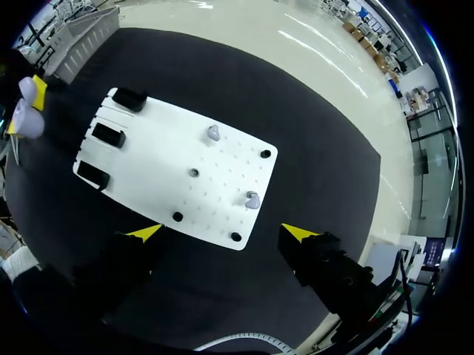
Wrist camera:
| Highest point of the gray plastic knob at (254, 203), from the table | 40 millimeters. |
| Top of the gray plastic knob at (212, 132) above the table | 38 millimeters. |
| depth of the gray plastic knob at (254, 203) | 177 millimeters. |
